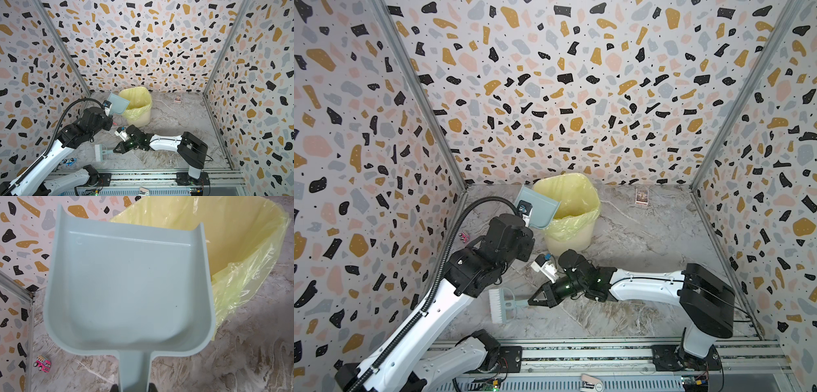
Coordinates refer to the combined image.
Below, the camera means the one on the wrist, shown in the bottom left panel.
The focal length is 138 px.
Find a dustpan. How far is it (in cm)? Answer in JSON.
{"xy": [129, 280], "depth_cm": 12.4}
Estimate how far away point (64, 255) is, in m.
0.115
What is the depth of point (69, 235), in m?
0.122
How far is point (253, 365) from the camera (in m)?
0.330
